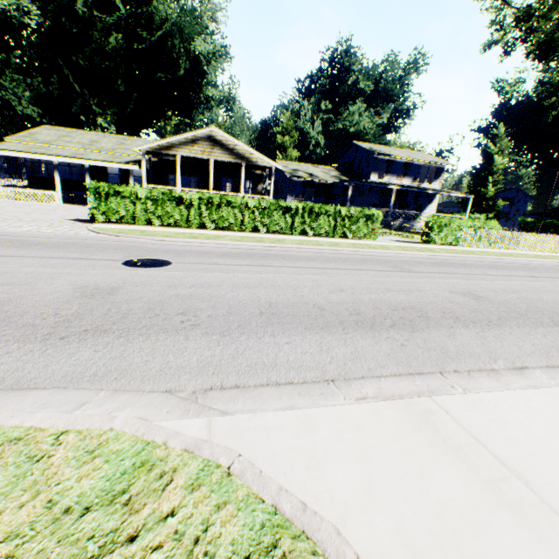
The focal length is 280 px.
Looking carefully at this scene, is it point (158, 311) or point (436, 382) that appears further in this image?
point (158, 311)

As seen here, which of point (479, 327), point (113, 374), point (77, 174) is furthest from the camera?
point (77, 174)

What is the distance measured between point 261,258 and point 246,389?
21.2ft

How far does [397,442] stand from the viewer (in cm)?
219

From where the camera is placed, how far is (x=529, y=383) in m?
3.22

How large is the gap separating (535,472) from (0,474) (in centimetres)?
353

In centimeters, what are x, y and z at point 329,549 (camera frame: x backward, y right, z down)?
(-142, 25, 137)

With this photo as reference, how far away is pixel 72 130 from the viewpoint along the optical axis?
2727 centimetres

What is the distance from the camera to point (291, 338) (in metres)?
3.77

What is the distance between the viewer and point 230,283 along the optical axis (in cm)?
593

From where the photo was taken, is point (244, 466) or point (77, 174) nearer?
point (244, 466)

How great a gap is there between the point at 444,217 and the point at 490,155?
4916 centimetres

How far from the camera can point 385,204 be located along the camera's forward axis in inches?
1388

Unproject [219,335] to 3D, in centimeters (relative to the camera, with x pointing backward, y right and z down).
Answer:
(-366, -78, 74)

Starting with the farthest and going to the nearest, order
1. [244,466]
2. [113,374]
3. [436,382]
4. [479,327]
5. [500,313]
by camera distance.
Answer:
[500,313] > [479,327] > [436,382] > [113,374] > [244,466]

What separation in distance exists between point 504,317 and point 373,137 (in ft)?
151

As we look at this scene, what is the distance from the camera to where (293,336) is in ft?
12.5

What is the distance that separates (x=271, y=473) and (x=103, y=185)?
1408 cm

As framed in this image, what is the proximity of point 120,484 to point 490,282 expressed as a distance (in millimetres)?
10083

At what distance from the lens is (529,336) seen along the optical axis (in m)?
4.60

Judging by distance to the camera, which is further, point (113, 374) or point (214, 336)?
point (214, 336)

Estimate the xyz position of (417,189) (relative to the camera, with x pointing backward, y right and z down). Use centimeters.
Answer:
(-2972, 1463, -952)

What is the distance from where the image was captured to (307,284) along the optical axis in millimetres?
6418
